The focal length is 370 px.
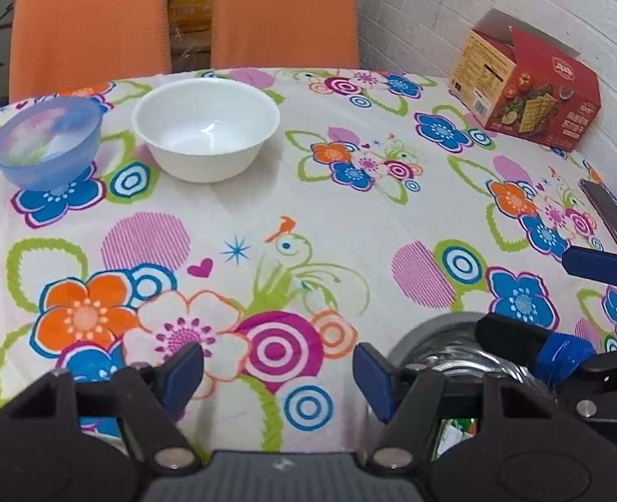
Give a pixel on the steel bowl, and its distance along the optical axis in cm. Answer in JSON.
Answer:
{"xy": [439, 346], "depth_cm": 17.4}

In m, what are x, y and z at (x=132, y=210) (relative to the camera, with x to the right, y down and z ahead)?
(-0.129, -0.031, 0.251)

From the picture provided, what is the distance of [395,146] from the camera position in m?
0.377

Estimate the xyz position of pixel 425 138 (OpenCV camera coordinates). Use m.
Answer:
(0.137, -0.130, 0.403)

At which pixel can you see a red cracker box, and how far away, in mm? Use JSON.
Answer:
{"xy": [529, 87], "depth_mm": 410}

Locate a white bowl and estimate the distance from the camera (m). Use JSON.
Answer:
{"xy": [207, 129], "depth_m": 0.318}

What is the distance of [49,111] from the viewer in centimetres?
25.6

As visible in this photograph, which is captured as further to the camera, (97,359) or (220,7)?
(220,7)

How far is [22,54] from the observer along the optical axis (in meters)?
0.527

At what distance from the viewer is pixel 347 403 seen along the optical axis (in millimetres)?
199

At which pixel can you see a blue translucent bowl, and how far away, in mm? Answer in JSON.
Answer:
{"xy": [48, 142], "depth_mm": 277}

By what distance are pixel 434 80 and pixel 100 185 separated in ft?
1.699

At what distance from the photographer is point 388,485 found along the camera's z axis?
0.052m

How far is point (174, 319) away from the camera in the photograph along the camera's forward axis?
0.209 metres

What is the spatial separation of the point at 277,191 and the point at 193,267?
9.8 cm

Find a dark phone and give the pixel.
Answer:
(614, 217)

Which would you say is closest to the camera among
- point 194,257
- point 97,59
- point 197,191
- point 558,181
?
point 194,257

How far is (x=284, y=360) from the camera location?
0.209 metres

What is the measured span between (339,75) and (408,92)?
0.102 m

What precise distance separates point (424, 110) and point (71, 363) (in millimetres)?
474

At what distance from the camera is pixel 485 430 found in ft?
0.212

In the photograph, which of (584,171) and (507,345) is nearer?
(507,345)
